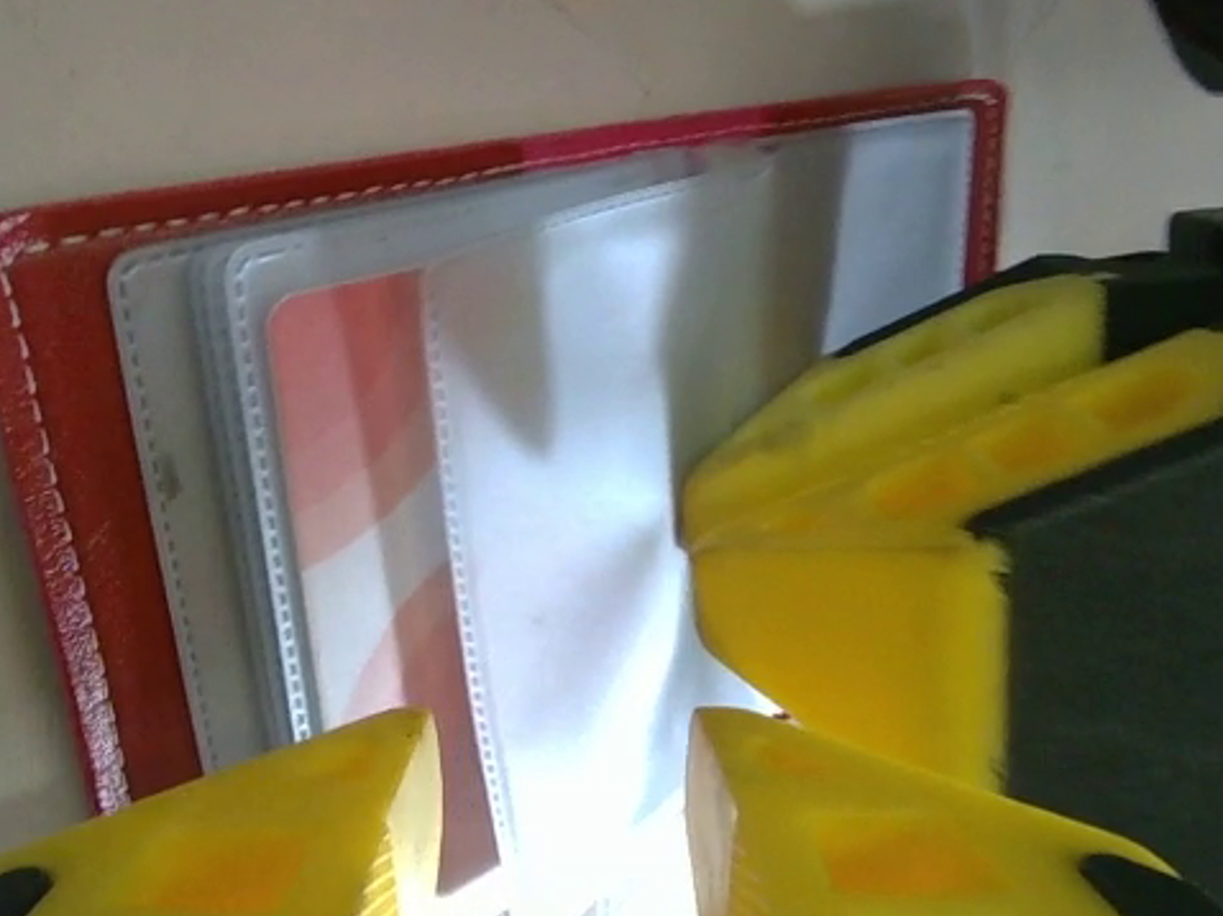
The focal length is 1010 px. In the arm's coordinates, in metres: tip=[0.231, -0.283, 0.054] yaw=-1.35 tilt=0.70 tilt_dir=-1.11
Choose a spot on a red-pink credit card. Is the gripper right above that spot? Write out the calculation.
Red-pink credit card: pixel (354, 502)
Going straight down, the gripper lands at: (392, 626)
Error right in the image ≈ -0.003 m
Error up in the image ≈ 0.016 m
Image right, in the arm's axes = (cos(yaw), sin(yaw)) = (cos(-1.35), sin(-1.35)) = (0.219, -0.976)
Image up, in the arm's axes = (-sin(yaw), cos(yaw)) = (0.976, 0.219)
Move = error right × image right + error up × image up = -0.003 × (0.219, -0.976) + 0.016 × (0.976, 0.219) = (0.015, 0.006) m
Target = tip + move = (0.231, -0.283) + (0.015, 0.006) = (0.246, -0.277) m
Length of the move = √(0.015² + 0.006²) = 0.016 m
Lined up (within 0.02 m)? 0.016 < 0.02, so yes
